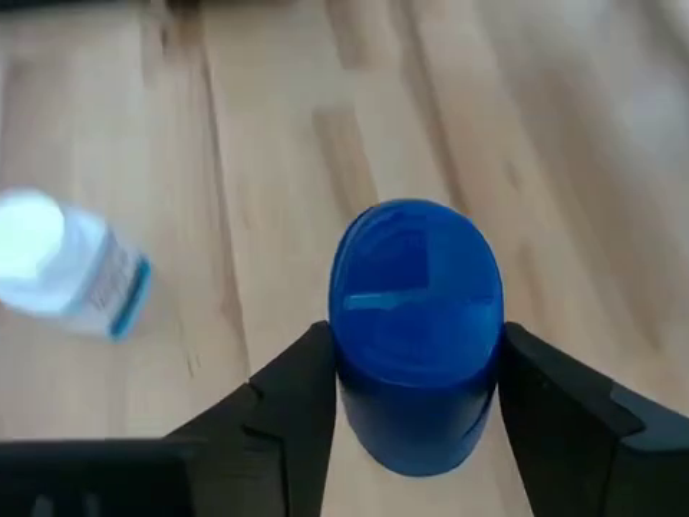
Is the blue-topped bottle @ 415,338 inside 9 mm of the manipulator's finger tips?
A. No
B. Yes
A
